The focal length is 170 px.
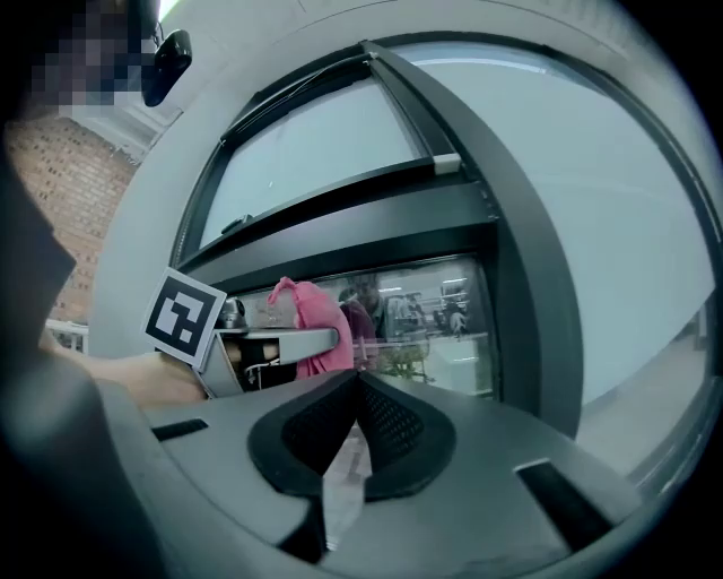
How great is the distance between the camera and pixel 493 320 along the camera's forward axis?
7.94 inches

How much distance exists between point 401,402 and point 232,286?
0.391 metres

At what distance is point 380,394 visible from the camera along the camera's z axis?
7.8cm

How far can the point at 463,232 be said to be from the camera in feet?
0.572

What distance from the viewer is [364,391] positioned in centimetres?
9.3

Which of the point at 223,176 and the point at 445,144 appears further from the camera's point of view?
the point at 223,176

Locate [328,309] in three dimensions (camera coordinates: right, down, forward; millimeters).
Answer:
(-37, 30, 209)

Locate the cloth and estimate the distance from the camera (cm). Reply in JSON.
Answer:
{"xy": [311, 317], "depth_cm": 19.8}

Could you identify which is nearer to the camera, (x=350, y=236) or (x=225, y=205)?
(x=350, y=236)

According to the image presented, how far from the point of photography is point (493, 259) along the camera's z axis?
18.2 centimetres

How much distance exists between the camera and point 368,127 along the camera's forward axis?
14.33 inches

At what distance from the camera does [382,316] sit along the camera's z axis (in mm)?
280

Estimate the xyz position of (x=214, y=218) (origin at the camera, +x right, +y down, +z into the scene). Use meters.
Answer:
(-0.578, -0.269, 0.541)

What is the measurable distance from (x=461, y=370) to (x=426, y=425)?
0.237 meters

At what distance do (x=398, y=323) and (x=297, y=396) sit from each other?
224 millimetres

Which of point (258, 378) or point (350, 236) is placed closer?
point (258, 378)

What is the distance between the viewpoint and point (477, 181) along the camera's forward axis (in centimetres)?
16.3

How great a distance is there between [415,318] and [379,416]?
20.3 centimetres
